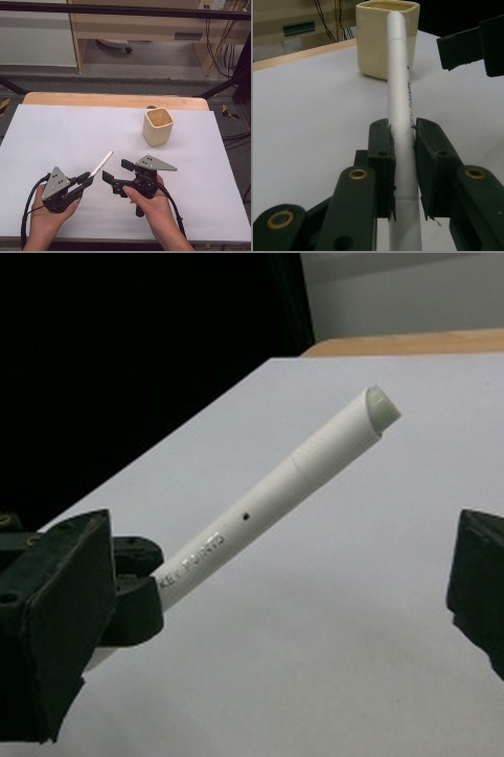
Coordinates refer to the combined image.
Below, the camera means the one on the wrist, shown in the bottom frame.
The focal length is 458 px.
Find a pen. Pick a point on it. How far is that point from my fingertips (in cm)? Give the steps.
Where the fingertips would meet: pixel (276, 531), depth ≈ 11.2 cm
Pen: pixel (269, 489), depth ≈ 12.4 cm
Forward = object depth - fingertip depth = 12.4 - 11.2 = 1.2 cm
Right of the fingertips ≈ -0.1 cm
Down from the fingertips ≈ -1.1 cm
Straight-line distance = √(forward² + right² + down²) = √(1.2² + (-0.1)² + (-1.1)²) = 1.6 cm
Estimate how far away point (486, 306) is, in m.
1.356
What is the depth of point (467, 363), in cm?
40.1
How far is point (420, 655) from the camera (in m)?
0.209
